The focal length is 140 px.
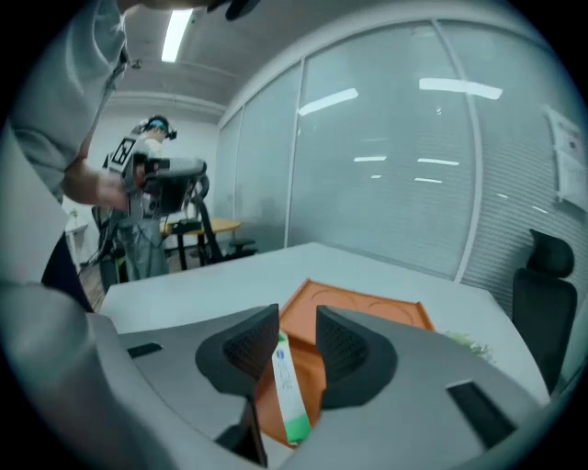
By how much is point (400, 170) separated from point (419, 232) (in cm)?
34.0

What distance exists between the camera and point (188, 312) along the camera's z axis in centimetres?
29.6

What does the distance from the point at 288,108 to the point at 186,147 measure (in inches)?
107.14

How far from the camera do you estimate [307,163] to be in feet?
3.293

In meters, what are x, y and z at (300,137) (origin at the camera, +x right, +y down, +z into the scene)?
(0.047, -0.807, 1.009)

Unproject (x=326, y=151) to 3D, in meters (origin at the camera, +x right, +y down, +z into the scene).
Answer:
(0.220, -0.590, 0.878)

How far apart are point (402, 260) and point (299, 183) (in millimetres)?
900

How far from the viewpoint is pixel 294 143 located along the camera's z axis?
106.2cm

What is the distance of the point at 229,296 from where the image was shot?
0.391 metres

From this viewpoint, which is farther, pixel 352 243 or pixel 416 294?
pixel 352 243

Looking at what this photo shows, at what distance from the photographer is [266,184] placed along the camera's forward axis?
1.378 meters

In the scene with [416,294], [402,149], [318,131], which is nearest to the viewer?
[416,294]

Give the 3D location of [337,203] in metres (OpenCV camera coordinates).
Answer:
(0.278, -0.207, 0.876)

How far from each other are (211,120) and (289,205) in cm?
329.6

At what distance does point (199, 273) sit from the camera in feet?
1.609

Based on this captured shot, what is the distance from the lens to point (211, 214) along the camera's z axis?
2.875 metres

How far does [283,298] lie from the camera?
0.406 m

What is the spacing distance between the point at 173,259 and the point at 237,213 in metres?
1.691

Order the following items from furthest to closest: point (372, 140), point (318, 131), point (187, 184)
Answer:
point (318, 131) → point (372, 140) → point (187, 184)

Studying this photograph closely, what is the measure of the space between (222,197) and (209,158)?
1.162 metres

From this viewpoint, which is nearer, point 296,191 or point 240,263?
point 240,263

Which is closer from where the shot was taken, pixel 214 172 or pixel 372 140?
pixel 372 140

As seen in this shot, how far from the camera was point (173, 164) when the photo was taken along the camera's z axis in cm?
15.9
